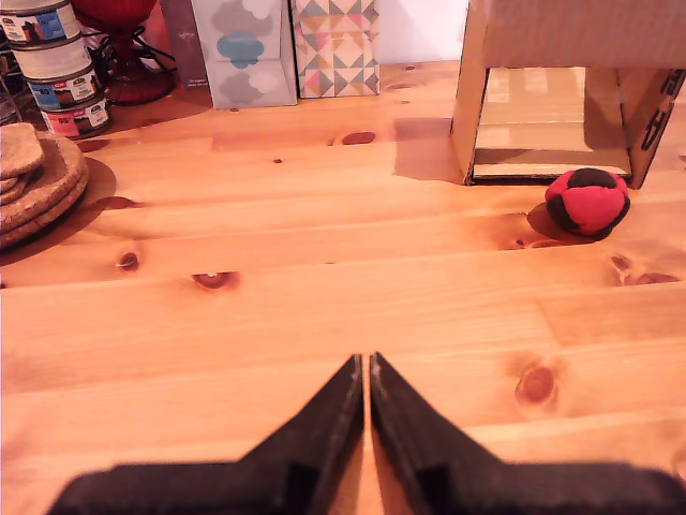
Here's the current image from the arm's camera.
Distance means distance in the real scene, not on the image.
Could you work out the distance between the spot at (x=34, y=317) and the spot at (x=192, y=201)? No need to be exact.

16 cm.

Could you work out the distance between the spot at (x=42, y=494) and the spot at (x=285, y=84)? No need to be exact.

47 cm.

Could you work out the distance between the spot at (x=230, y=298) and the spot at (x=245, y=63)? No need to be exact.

34 cm.

